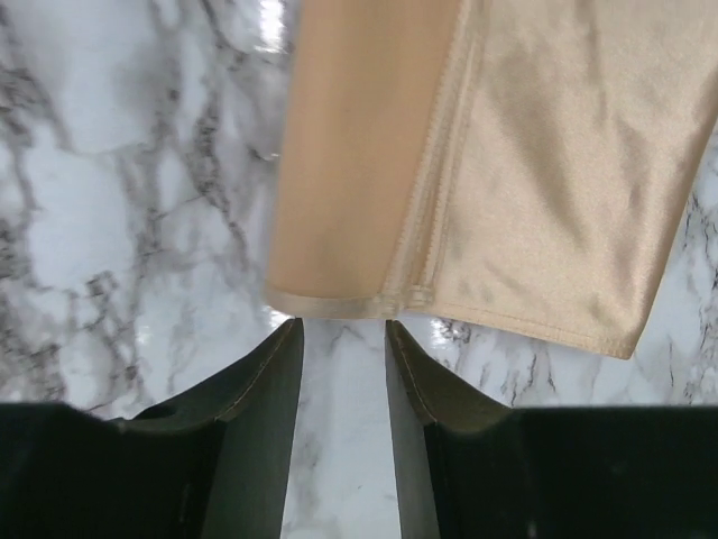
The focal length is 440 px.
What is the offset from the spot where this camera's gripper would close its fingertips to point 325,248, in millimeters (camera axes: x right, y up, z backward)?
(-8, 29, -24)

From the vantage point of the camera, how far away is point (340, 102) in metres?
0.16

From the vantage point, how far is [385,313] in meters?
0.19

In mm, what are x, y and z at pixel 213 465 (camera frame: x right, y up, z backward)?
(-20, -26, -60)

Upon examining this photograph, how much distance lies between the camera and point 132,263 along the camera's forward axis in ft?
0.59

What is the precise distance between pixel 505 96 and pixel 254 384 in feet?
0.50

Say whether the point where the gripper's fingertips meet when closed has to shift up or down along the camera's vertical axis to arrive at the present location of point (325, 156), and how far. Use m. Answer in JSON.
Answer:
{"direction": "up", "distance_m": 0.063}

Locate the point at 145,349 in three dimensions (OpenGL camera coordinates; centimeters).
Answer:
(-9.6, -3.3, -19.4)

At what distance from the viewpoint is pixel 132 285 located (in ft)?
0.60

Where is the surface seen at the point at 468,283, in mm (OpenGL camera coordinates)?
(48, -4, -200)

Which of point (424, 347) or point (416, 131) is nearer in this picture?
point (416, 131)

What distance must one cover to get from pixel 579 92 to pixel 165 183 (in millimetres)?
172

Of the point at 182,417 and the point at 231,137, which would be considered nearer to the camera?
the point at 182,417

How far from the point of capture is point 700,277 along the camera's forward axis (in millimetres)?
214

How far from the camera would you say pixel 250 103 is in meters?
0.17

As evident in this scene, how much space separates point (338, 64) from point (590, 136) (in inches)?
4.36

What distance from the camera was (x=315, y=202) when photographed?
16.8 centimetres

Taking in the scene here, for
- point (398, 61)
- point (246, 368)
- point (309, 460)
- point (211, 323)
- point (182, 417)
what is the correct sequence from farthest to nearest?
point (309, 460)
point (211, 323)
point (398, 61)
point (246, 368)
point (182, 417)

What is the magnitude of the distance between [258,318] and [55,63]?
0.398 ft

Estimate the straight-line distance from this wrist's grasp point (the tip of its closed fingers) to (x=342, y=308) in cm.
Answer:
3.4

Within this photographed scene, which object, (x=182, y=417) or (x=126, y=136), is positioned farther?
(x=126, y=136)

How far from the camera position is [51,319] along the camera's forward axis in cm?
18.5

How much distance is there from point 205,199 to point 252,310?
51 mm

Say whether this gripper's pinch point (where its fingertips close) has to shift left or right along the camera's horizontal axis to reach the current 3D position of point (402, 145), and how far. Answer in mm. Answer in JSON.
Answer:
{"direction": "right", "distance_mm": 22}

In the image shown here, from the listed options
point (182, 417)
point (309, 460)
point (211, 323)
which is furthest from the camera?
point (309, 460)

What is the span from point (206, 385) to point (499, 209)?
146mm

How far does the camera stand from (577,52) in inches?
6.86
